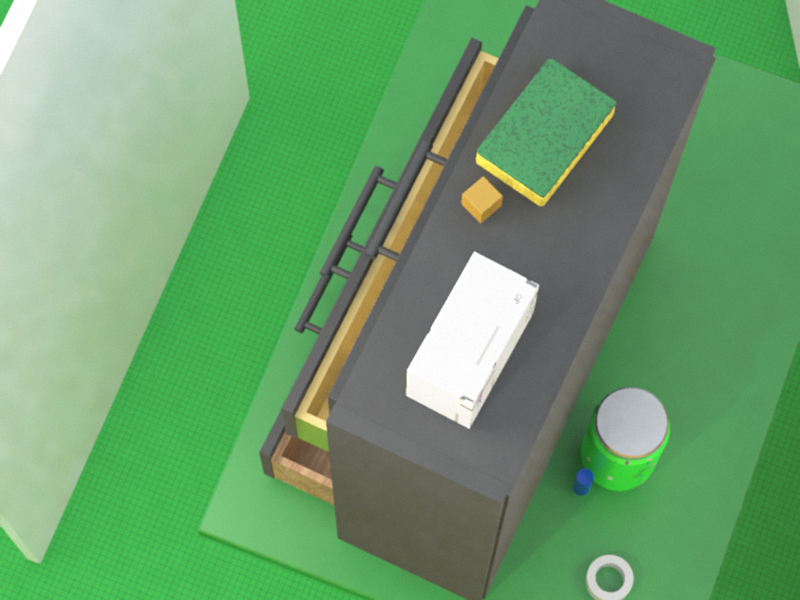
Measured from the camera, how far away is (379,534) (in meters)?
2.19

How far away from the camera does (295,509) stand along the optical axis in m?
2.33

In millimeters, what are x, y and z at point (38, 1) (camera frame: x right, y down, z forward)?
(-359, -296, 2120)

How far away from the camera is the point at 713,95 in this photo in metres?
2.48

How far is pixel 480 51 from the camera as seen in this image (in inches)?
84.14

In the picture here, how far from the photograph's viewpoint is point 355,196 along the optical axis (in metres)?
2.44

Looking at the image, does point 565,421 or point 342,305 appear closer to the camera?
point 342,305

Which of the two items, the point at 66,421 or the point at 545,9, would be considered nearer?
the point at 545,9

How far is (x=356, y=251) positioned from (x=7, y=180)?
1.359 feet

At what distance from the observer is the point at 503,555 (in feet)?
7.46

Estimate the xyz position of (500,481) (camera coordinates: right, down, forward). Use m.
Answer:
(0.087, 0.156, 1.840)

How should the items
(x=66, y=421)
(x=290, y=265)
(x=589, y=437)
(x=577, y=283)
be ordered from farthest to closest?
(x=290, y=265) > (x=66, y=421) > (x=589, y=437) > (x=577, y=283)

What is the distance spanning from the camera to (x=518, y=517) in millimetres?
2216

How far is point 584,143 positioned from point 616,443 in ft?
1.37

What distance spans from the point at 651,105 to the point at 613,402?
39.2cm

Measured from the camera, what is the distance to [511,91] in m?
1.96

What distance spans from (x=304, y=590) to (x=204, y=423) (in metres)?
0.28
